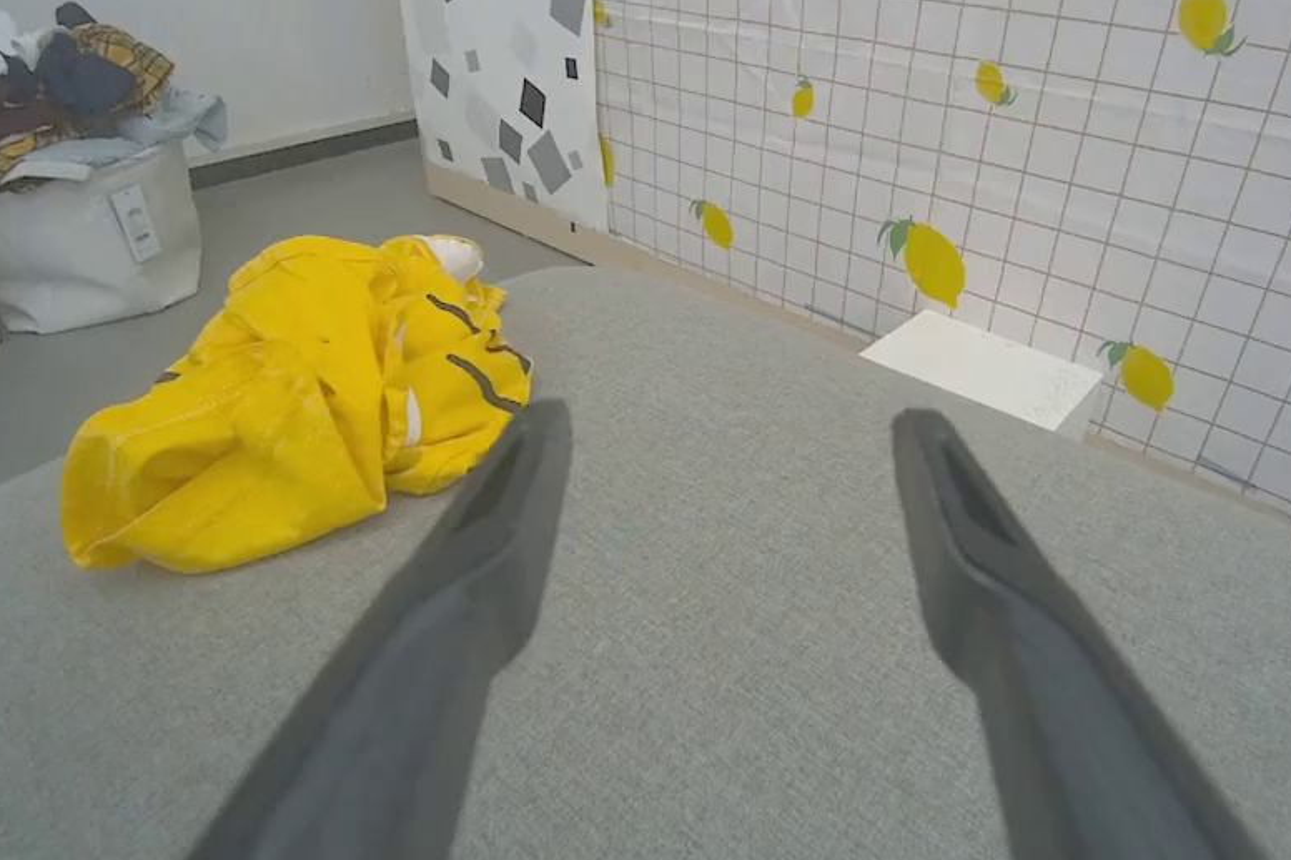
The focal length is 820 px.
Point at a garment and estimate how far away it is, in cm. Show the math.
Pixel: (343, 393)
Edges: (62, 483), (498, 311)
Span in the image = sqrt((498 - 62)^2 + (483 - 311)^2) = 469 px
True span ≈ 19.6 cm
Depth = focal length * true span / span in the image = 820 * 19.6 / 469 = 34.3 cm
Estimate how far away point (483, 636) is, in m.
0.081
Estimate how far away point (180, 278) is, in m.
1.348
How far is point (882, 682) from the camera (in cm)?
27.4
